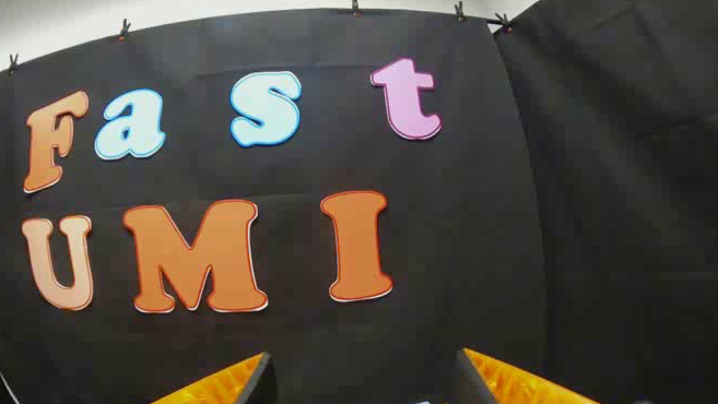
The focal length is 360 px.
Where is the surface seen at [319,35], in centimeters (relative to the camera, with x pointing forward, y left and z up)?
(97.2, 12.0, 57.8)

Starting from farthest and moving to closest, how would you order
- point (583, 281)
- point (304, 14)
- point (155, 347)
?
point (304, 14) → point (583, 281) → point (155, 347)

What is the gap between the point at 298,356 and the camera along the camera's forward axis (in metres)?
0.808

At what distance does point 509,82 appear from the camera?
1102mm

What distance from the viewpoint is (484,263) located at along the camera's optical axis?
920mm

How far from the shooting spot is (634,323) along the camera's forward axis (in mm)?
654

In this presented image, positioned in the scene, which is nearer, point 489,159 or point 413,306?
point 413,306

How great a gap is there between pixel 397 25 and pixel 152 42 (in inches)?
31.06

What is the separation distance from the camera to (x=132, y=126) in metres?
0.834

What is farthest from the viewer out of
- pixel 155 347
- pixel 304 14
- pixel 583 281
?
pixel 304 14

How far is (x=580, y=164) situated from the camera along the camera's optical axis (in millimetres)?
868

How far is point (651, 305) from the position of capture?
620mm

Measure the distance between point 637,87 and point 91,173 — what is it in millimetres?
1496

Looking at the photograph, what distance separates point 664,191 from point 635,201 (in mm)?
92

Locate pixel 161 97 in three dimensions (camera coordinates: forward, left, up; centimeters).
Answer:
(85.8, 55.5, 33.7)

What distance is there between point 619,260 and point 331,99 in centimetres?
90.9

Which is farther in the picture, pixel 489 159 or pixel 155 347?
pixel 489 159

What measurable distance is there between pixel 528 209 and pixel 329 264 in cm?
60.5

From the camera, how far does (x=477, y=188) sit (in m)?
0.966

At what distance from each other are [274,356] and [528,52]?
1.328 metres

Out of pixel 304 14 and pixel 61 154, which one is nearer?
pixel 61 154

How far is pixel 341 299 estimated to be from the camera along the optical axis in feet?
2.795

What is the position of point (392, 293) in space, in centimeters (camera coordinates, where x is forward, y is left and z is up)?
(87.7, -8.5, -26.5)
